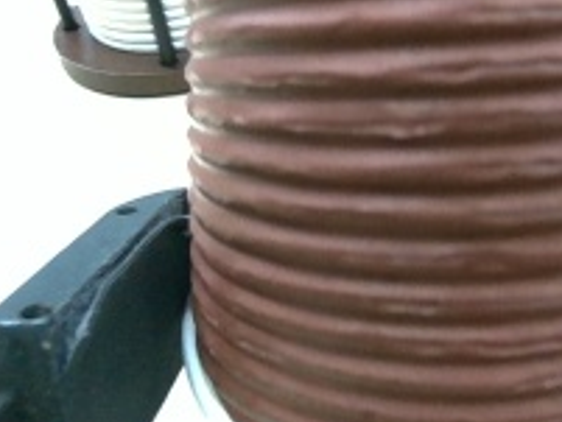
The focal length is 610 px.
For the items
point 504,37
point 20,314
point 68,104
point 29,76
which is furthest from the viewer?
point 29,76

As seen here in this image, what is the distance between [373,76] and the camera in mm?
50

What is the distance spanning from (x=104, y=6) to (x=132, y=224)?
0.667ft

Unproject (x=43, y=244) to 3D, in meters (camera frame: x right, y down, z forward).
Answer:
(-0.074, 0.010, 0.211)

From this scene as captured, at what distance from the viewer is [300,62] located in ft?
0.18

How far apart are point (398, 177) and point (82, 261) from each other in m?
0.04

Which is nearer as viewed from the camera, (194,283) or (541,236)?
(541,236)

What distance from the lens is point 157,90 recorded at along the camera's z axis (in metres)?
0.26

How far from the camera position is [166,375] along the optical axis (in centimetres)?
8.9

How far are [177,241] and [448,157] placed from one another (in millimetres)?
50

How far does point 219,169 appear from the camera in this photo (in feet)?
0.22

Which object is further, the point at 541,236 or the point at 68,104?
the point at 68,104

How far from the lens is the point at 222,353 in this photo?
7.3cm

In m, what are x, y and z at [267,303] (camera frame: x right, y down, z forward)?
(-0.001, 0.009, 0.065)

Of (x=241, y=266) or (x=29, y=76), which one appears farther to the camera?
(x=29, y=76)

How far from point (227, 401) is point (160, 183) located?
6.23 inches

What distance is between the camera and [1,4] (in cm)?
35.6

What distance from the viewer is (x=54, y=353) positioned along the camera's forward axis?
0.218ft

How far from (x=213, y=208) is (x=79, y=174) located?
0.585ft

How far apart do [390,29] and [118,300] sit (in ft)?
0.15

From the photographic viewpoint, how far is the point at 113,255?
0.08 metres

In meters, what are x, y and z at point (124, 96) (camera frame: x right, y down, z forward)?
(-0.065, -0.049, 0.270)

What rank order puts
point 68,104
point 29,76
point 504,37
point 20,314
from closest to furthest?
point 504,37, point 20,314, point 68,104, point 29,76
